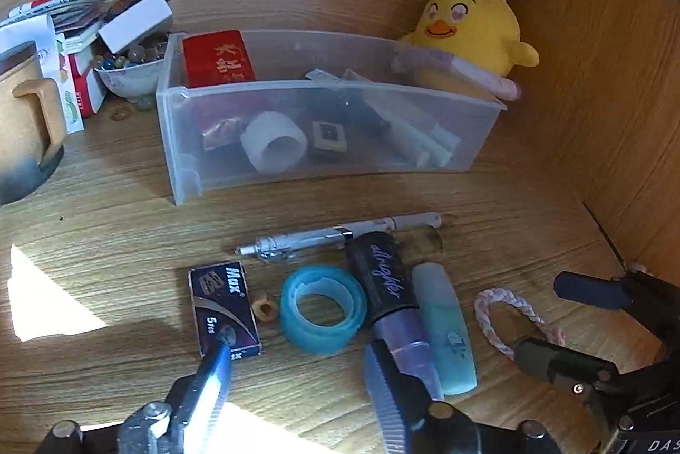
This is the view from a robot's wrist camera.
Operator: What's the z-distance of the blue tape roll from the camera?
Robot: 6.1 inches.
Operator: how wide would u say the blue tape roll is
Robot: 1.5 inches.
